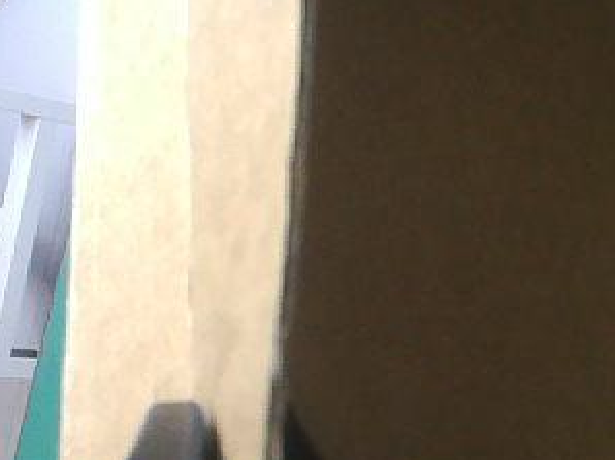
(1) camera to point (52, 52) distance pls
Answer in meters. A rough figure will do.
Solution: 2.40 m
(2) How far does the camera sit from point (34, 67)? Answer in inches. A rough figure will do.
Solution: 97 in
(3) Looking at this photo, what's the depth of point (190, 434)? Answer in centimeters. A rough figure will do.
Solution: 11 cm
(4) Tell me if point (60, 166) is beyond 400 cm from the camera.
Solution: no
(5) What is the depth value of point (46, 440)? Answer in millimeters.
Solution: 527 mm
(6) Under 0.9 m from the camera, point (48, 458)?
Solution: yes
